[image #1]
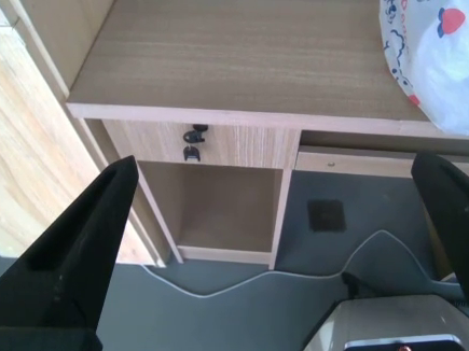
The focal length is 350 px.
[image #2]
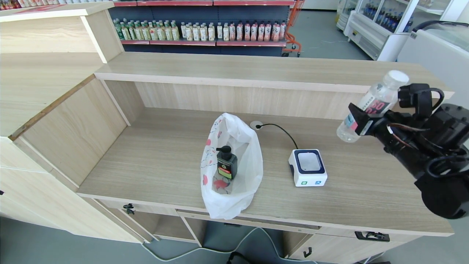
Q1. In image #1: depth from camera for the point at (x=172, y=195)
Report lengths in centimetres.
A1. 88.6cm

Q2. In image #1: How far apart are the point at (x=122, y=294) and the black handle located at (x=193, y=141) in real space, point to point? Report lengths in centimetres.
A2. 69.0cm

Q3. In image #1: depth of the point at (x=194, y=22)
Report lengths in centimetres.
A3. 55.9cm

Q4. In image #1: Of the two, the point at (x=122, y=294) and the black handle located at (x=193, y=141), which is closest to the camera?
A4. The black handle located at (x=193, y=141)

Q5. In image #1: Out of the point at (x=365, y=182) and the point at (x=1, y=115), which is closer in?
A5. The point at (x=1, y=115)

